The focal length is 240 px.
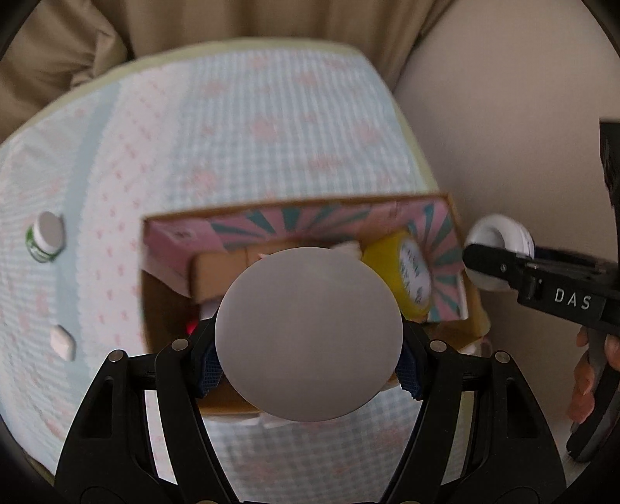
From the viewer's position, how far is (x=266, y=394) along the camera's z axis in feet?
0.209

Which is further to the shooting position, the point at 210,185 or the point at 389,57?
the point at 389,57

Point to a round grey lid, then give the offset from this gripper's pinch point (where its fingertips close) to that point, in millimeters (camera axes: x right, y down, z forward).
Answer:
(308, 333), offset (1, -5, -57)

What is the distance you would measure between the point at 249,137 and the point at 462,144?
1.508 ft

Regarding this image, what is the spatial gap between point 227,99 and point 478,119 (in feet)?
1.644

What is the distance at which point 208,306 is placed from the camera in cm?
23.4

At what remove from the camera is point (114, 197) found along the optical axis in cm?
25.9

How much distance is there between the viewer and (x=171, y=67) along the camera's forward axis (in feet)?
1.124

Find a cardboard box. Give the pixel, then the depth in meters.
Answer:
(167, 217), 0.169 meters

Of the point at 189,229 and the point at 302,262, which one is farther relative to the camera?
the point at 189,229

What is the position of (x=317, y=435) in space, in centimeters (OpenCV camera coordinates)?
(1.1, 22.0, 20.7)

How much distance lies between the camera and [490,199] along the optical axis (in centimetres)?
37.9

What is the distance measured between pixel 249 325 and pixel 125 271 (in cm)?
26.9

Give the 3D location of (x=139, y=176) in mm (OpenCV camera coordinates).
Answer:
(-242, -96, 273)

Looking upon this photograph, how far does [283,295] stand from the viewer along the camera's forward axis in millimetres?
80

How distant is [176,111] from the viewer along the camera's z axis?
311mm

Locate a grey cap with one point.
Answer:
(45, 237)

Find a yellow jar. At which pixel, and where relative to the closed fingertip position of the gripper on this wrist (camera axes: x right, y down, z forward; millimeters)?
(403, 271), offset (89, -8, 75)

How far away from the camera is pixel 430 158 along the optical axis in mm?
549

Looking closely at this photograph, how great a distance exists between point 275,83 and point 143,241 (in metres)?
0.344

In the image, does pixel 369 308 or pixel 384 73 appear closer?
pixel 369 308
